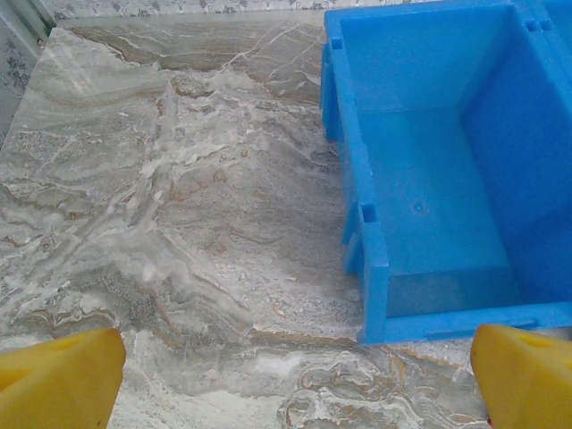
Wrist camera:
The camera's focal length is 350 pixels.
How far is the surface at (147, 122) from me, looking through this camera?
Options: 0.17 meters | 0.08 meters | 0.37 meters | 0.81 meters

0.37 meters

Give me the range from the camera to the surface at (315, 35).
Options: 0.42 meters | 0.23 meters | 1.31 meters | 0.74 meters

0.42 meters

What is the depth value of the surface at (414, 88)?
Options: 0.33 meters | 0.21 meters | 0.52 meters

0.33 meters

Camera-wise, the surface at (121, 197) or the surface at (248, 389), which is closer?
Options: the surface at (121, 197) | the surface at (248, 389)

the surface at (248, 389)

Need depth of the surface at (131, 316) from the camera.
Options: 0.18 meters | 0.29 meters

0.29 meters

